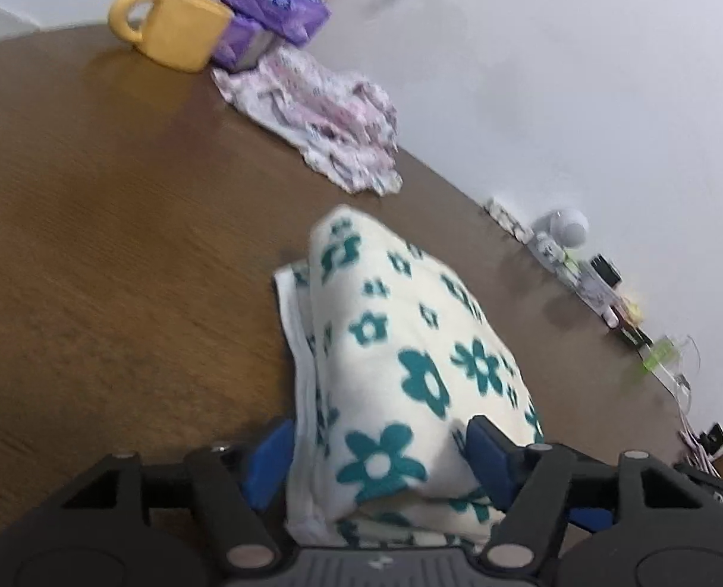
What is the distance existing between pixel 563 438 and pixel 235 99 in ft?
1.48

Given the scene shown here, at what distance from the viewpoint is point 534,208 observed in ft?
2.78

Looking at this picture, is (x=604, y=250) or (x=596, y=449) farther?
(x=604, y=250)

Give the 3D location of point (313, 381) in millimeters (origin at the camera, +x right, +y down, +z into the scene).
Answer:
(-22, 39, 196)

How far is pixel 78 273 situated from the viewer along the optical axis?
0.17m

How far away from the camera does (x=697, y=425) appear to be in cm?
119.5

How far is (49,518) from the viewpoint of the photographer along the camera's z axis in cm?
5.6

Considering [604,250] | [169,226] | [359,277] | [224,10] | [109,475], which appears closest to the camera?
[109,475]

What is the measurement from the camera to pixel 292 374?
0.679ft

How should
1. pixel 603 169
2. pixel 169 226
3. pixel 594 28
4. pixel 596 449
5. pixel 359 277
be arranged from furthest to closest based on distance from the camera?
pixel 603 169, pixel 594 28, pixel 596 449, pixel 169 226, pixel 359 277

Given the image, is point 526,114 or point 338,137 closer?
point 338,137

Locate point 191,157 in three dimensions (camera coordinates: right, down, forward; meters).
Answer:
(-0.124, -0.100, 0.295)

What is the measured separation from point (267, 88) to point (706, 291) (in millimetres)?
1142

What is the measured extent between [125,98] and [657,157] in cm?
94.8

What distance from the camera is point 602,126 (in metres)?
0.74

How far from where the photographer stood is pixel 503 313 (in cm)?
46.0

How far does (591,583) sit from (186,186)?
0.932 feet

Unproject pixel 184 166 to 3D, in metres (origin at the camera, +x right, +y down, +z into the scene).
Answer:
(-0.123, -0.089, 0.281)

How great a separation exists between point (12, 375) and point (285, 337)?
13.5cm

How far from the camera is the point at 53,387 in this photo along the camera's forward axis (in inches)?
4.91

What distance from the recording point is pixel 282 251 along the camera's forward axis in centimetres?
27.8

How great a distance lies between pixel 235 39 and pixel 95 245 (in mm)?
416

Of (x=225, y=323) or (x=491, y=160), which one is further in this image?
(x=491, y=160)
